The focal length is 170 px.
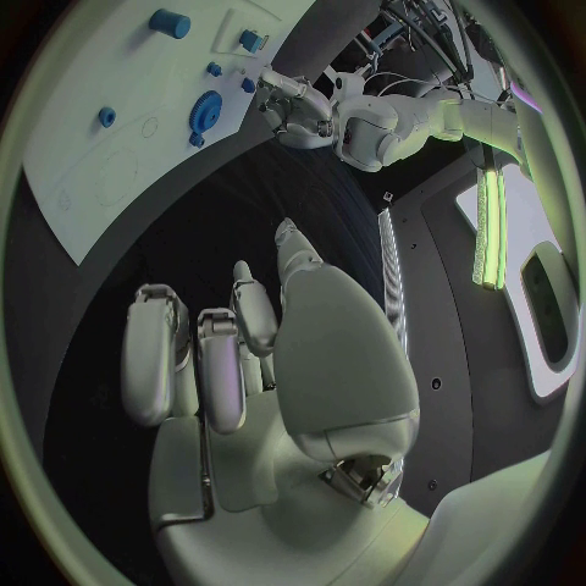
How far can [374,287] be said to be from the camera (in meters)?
1.576

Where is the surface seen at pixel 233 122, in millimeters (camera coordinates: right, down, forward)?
(-122, -303, 281)

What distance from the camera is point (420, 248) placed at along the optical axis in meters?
1.613

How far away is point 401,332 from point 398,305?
11.10 inches

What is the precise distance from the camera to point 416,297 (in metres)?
1.365

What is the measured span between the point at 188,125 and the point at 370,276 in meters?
1.730

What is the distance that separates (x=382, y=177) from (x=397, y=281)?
1825 millimetres

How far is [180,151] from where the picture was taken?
0.202 m

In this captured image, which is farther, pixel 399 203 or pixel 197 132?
pixel 399 203

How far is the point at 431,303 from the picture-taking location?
1187 mm

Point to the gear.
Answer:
(208, 112)

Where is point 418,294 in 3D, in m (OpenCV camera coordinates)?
(1.317, 0.020, 1.364)

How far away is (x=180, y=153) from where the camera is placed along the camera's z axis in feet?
0.668

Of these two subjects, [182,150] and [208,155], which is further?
[208,155]

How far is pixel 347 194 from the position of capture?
1.881 metres

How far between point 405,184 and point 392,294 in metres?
2.005

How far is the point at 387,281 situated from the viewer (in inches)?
71.30

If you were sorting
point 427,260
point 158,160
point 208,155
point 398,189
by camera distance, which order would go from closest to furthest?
1. point 158,160
2. point 208,155
3. point 427,260
4. point 398,189
